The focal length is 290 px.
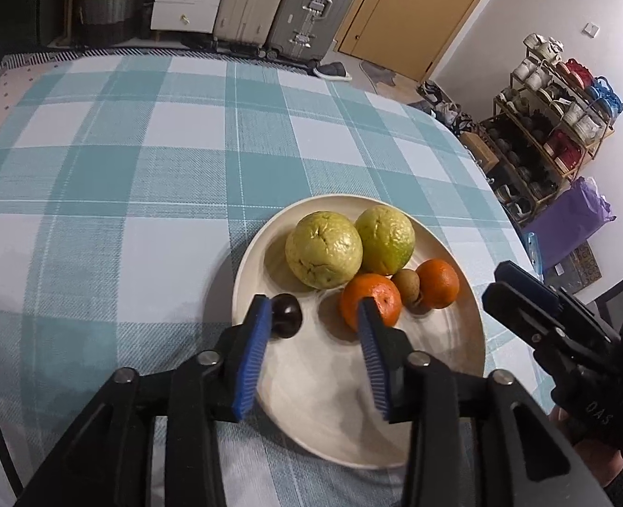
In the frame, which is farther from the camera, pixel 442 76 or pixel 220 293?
pixel 442 76

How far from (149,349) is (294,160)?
21.2cm

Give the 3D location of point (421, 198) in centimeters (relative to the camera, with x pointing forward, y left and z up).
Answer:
(32.3, -13.2, 6.4)

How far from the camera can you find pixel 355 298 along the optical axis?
0.590 ft

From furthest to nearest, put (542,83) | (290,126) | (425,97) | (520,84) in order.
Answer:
(425,97) > (520,84) > (542,83) > (290,126)

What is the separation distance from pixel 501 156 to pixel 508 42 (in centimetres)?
111.2

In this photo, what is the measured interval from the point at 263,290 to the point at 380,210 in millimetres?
102

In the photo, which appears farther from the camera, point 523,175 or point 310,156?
point 523,175

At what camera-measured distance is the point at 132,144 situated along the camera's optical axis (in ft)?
0.685

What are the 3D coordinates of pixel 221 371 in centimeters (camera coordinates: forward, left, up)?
(7.7, 2.6, -3.5)

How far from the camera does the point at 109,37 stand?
0.946 metres

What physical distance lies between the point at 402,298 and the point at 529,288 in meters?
0.096

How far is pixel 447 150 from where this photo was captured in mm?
436

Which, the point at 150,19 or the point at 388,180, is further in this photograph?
the point at 150,19

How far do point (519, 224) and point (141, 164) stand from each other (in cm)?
178.9

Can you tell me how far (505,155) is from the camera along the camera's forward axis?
1.372 meters

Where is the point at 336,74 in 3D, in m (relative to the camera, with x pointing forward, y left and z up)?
(1.535, -0.154, 1.105)

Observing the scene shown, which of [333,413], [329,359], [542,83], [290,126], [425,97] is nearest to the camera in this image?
[333,413]

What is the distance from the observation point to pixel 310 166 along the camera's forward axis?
27.8 centimetres

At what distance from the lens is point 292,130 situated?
29.9 centimetres

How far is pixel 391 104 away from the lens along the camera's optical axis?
44.8 cm

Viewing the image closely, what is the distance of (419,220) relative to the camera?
30.0 centimetres

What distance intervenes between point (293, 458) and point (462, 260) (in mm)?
263
